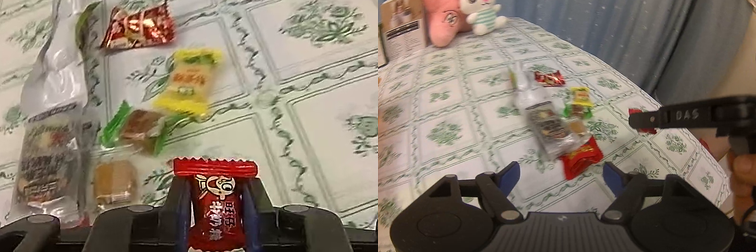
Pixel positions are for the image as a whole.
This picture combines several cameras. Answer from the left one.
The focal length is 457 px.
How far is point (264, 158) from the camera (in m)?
0.225
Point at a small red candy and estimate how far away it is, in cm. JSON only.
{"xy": [214, 187], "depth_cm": 13.5}
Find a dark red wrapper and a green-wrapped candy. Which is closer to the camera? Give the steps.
Dark red wrapper: pixel (138, 27), depth ≈ 30.0 cm
Green-wrapped candy: pixel (140, 127), depth ≈ 23.7 cm
Depths: 23.7 < 30.0
Answer: green-wrapped candy
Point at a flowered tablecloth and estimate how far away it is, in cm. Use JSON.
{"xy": [344, 24], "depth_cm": 27.6}
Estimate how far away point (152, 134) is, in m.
0.232
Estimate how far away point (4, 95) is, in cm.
30.1
